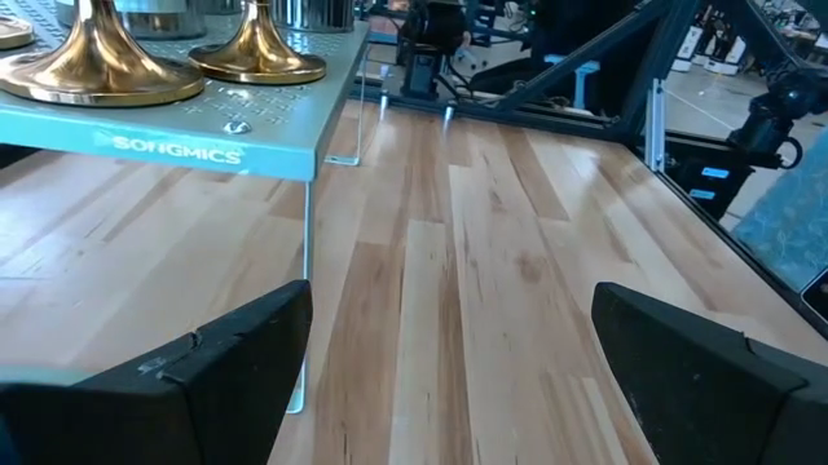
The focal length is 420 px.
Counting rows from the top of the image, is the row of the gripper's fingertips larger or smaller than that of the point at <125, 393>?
smaller

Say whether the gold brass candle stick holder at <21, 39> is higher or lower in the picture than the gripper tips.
higher

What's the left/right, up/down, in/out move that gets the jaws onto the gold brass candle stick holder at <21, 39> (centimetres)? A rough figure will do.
left by 19, up by 7, forward by 11

